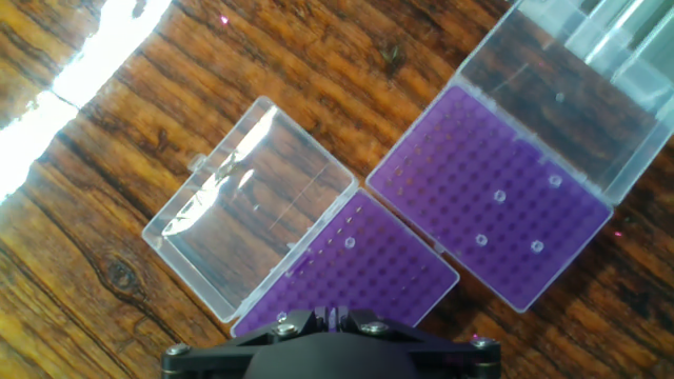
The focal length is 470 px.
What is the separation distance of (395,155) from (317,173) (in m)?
0.07

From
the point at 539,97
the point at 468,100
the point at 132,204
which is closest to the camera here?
the point at 468,100

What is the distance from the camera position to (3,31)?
1.121ft

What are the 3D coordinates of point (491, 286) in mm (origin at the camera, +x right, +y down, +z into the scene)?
(90, 60, 283)

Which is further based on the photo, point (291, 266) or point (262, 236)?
point (262, 236)

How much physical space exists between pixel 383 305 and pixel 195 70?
20.6 cm

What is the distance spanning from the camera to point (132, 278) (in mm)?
345

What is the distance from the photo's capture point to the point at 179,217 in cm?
33.1

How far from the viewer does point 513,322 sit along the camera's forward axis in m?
0.33

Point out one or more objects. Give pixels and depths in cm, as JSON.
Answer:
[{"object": "open lids", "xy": [253, 205], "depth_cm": 33.4}]

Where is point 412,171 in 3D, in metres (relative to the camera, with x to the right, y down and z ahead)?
(0.043, -0.009, 0.284)

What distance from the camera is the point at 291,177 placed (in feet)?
1.09

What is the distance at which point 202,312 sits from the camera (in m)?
0.34

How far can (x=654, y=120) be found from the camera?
0.32 metres

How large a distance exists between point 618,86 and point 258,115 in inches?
9.52

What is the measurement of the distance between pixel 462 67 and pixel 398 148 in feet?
0.28

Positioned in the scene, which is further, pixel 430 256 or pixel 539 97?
pixel 539 97

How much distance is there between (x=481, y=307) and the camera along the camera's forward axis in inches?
12.96
